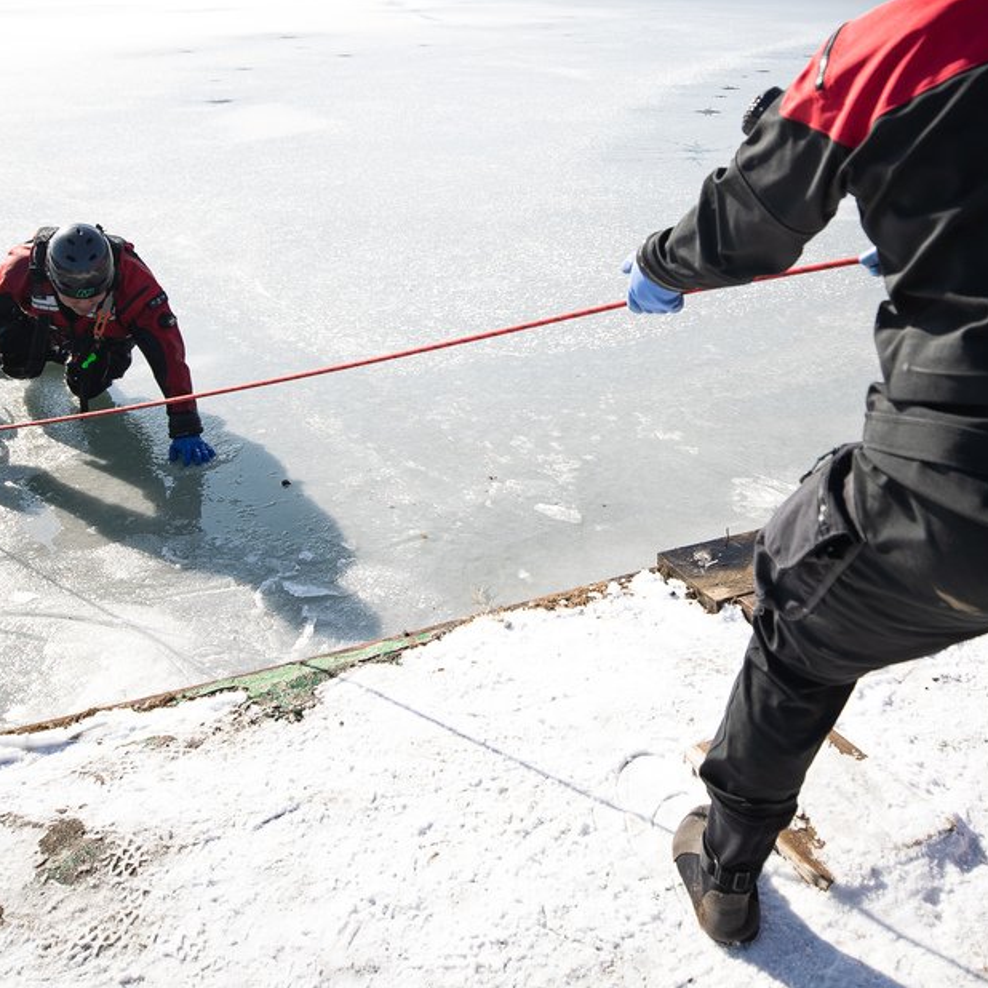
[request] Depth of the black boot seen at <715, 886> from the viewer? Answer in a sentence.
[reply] The black boot seen at <715, 886> appears at a camera distance of 1.6 m.
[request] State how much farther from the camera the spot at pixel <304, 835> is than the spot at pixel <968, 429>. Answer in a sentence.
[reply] The depth offset of the spot at pixel <304, 835> relative to the spot at pixel <968, 429> is 0.5 m.
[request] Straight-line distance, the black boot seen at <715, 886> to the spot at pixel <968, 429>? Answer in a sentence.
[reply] The black boot seen at <715, 886> and the spot at pixel <968, 429> are 0.7 m apart.
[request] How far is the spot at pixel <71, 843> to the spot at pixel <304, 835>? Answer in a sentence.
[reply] Between the spot at pixel <71, 843> and the spot at pixel <304, 835>, the distance is 0.3 m.
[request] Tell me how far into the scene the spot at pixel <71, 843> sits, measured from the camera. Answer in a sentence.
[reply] The spot at pixel <71, 843> appears at a camera distance of 1.8 m.
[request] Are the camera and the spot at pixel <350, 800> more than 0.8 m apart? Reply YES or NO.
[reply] YES
